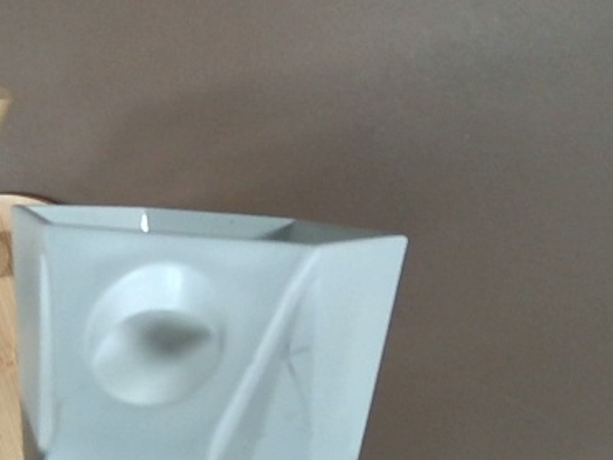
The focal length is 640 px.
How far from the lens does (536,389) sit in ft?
1.454

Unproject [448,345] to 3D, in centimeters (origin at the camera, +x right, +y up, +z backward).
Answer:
(9.0, -7.4, -42.0)

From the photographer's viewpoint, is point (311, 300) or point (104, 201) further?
point (104, 201)

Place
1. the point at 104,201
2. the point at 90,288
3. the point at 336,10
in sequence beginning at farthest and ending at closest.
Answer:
the point at 336,10, the point at 104,201, the point at 90,288

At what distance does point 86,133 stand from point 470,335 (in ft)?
0.877

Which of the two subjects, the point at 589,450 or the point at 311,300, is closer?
the point at 311,300

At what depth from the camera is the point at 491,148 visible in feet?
1.342

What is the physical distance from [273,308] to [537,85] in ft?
1.096

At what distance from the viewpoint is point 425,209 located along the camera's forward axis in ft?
1.321

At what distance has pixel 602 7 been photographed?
41.6 centimetres

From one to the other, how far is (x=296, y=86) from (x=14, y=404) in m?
0.241

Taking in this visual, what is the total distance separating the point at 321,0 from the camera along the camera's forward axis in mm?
368

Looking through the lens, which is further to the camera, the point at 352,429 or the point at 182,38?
the point at 182,38

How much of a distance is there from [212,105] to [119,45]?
2.31 inches

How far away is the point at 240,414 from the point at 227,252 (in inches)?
1.29

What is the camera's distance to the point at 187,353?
128 mm

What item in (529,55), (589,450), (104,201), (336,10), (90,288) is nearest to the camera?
(90,288)

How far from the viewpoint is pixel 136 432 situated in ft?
0.405

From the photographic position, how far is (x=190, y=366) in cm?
12.8

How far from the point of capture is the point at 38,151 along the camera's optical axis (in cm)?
33.5

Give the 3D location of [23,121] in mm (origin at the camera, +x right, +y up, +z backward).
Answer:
(-151, 58, -331)

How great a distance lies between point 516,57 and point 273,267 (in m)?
0.324

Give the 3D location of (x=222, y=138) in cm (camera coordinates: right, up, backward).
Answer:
(-4.8, 5.1, -36.2)
